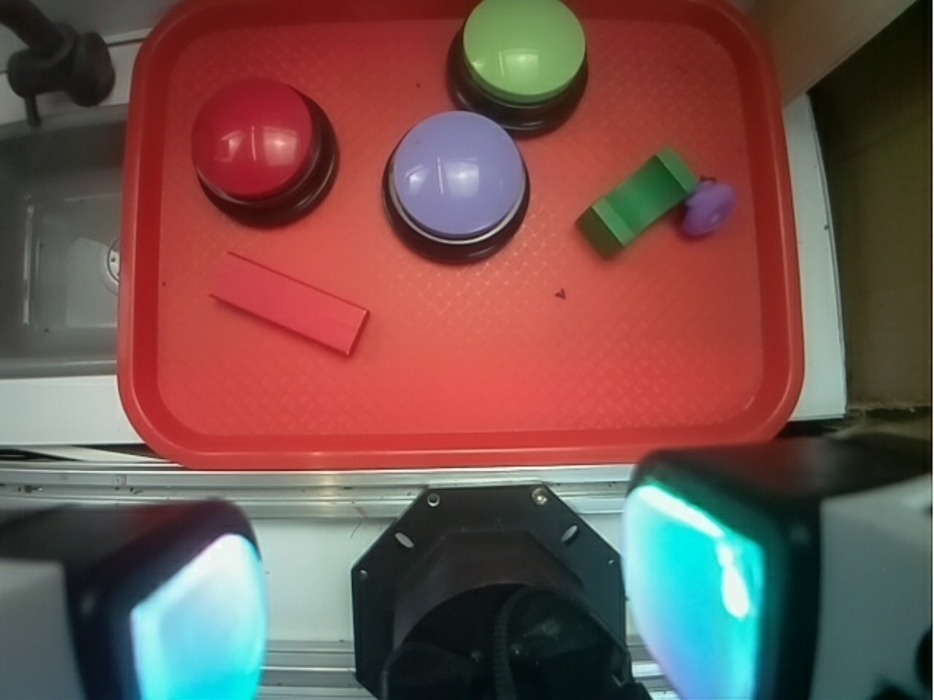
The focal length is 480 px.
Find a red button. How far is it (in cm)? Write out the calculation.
Location: (254, 134)
Endpoints: (193, 140), (314, 140)
Span in the image = 314 - 193 = 121 px
True span ≈ 7.1 cm
Depth = focal length · true span / span in the image = 480 · 7.1 / 121 = 28.2 cm
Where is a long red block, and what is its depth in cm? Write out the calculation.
Location: (248, 285)
Endpoints: (219, 273), (358, 333)
Span in the image = √((358 - 219)² + (333 - 273)²) = 151 px
True span ≈ 9.0 cm
Depth = focal length · true span / span in the image = 480 · 9.0 / 151 = 28.6 cm
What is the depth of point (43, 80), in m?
0.276
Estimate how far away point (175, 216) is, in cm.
29.3
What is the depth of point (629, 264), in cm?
29.2
